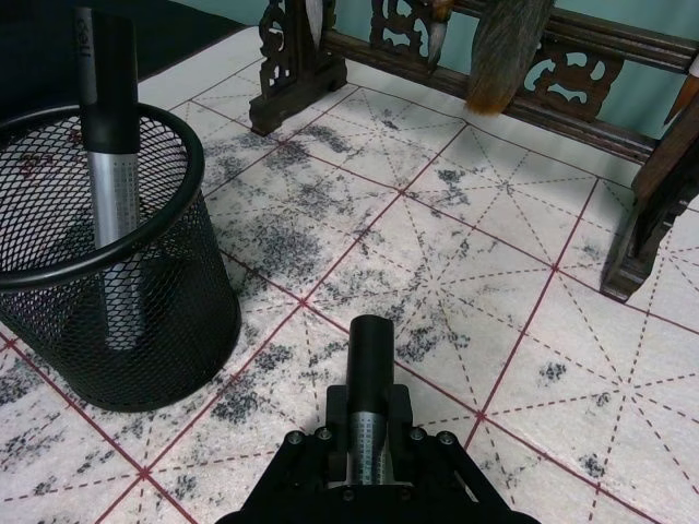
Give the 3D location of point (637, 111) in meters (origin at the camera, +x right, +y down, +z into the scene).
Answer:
(0.208, -0.108, 0.305)

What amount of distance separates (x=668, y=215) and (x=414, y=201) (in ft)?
0.43

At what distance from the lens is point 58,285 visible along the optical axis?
0.11m

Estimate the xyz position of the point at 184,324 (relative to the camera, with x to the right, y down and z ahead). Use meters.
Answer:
(-0.064, 0.025, 0.168)

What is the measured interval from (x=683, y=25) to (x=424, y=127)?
16.7 centimetres

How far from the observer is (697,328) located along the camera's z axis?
0.22 meters

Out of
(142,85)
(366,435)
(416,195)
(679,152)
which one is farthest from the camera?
(142,85)

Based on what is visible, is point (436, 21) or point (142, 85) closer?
point (436, 21)

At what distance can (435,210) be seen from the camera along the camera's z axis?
0.877ft

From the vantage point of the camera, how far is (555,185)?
28.6cm

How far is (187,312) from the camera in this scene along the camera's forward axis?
0.547 ft

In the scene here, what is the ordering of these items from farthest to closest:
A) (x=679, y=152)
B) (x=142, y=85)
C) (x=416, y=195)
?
(x=142, y=85) → (x=416, y=195) → (x=679, y=152)

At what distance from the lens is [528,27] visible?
19.3 centimetres

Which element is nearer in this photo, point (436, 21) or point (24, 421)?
point (24, 421)

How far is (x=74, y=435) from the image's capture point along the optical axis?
0.586 ft

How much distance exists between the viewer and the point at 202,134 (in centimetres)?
31.5

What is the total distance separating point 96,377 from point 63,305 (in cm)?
4.4

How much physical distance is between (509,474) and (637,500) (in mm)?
48

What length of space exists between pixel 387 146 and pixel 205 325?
189mm

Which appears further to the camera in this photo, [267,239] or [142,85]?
[142,85]

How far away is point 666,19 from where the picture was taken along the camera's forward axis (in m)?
0.27

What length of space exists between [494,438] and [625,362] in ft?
0.26

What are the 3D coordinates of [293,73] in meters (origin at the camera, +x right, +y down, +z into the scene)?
(-0.039, -0.138, 0.312)
